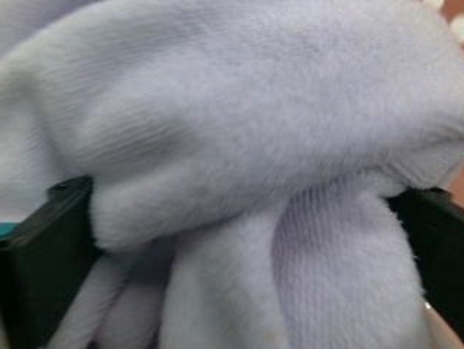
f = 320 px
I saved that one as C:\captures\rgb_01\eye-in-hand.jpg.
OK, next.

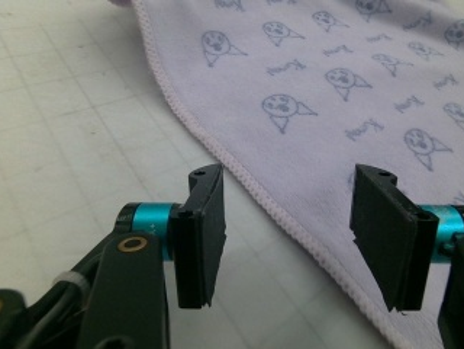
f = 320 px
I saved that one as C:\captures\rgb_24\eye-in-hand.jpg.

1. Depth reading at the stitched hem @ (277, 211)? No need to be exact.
Its depth is about 5 inches.
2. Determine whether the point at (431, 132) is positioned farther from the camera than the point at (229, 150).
yes
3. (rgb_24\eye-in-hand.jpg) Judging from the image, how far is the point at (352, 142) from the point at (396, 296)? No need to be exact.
Estimated: 4 inches.
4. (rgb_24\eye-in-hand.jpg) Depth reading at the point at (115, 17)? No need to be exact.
8 inches, roughly.
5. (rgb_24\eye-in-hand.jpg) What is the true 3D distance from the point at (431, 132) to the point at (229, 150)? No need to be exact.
Roughly 5 inches.
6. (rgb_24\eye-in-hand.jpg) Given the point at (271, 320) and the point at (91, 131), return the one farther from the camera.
The more distant is the point at (91, 131).
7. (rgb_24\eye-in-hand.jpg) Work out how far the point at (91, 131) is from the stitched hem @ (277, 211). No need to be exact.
approx 3 inches
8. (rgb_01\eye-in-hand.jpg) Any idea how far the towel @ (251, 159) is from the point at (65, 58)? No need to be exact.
Roughly 2 inches in a straight line.
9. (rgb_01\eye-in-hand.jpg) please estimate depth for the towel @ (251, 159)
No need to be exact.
The camera is 3 inches from the towel @ (251, 159).
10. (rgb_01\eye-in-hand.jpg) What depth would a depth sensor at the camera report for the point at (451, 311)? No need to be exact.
Around 3 inches.
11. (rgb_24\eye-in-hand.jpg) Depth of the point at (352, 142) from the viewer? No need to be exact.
Approximately 6 inches.
